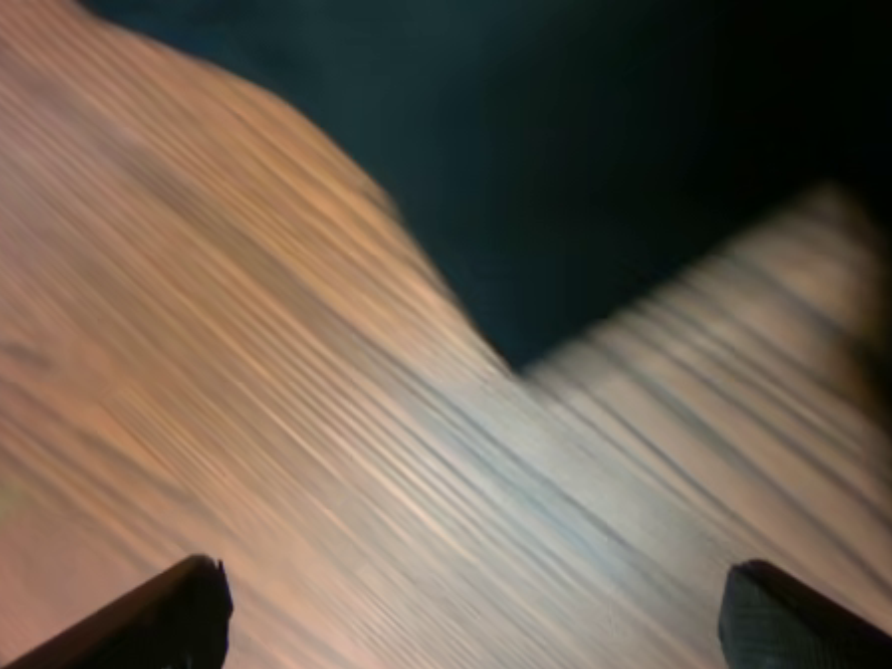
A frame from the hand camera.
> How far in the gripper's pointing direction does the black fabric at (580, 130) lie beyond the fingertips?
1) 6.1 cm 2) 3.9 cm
1
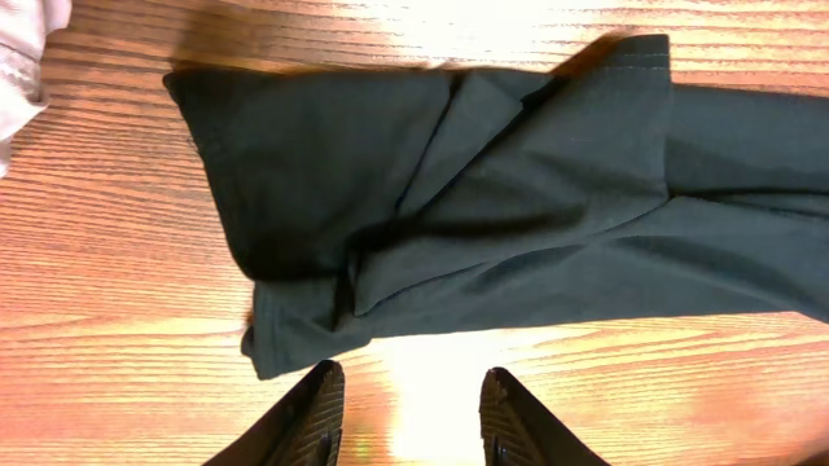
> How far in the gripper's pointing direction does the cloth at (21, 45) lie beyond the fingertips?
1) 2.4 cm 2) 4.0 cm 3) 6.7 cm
3
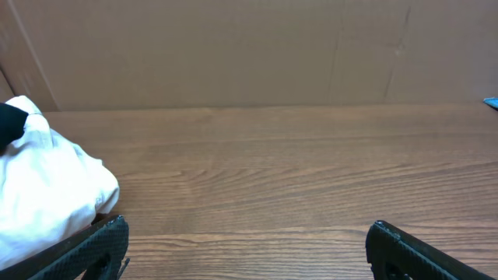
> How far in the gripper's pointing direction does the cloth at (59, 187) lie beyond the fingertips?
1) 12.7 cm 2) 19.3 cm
1
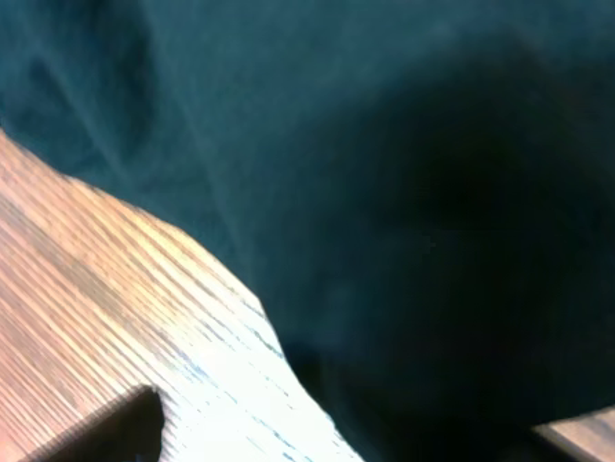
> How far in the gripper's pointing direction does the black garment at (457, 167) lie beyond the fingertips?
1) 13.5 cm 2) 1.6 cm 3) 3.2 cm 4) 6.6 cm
3
